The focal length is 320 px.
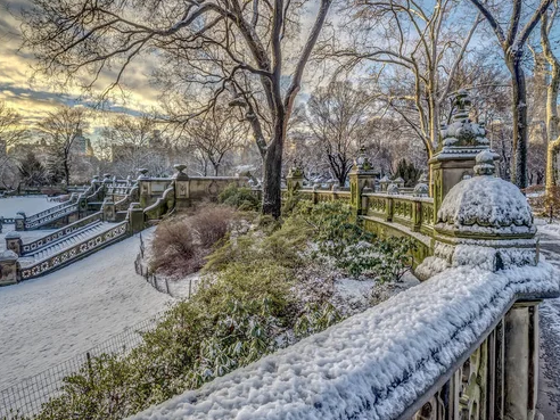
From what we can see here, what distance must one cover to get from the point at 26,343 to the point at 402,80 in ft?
78.7

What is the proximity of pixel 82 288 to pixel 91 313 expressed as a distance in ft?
10.5

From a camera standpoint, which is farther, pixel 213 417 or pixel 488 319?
pixel 488 319

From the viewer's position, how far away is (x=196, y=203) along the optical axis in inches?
808

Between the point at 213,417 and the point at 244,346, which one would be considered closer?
the point at 213,417

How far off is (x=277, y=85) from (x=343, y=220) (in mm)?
5204

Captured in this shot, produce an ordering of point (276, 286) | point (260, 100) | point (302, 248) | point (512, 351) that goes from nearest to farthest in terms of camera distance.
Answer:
point (512, 351), point (276, 286), point (302, 248), point (260, 100)

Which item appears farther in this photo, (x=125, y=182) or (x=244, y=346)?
(x=125, y=182)

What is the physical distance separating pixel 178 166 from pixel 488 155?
20020 millimetres

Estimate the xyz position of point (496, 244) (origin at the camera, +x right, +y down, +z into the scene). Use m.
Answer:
(1.52, 0.24, 2.35)

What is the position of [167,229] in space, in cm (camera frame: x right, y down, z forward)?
(-392, 66, 1105)

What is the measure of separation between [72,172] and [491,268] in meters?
74.9

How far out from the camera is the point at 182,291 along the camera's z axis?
872 cm

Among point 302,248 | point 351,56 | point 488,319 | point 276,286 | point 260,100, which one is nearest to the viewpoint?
point 488,319

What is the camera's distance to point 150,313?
8321 millimetres

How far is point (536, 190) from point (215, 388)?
27537 mm

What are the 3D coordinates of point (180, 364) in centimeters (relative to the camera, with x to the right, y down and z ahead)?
(-138, 213, 447)

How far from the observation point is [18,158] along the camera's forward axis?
5143cm

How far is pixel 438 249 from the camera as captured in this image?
273cm

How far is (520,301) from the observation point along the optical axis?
236cm

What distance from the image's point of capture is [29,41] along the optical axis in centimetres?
800

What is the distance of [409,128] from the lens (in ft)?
94.7

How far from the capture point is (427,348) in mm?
1390
